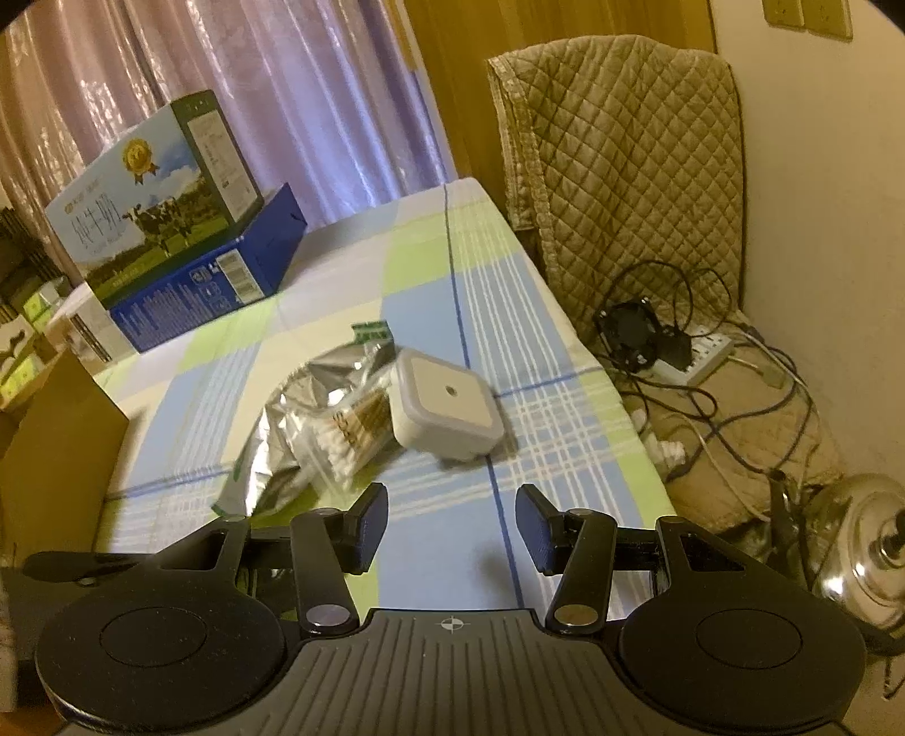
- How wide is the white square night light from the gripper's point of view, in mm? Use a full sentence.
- The white square night light is roughly 73 mm across.
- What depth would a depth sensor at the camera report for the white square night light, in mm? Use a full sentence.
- The white square night light is at a depth of 235 mm.
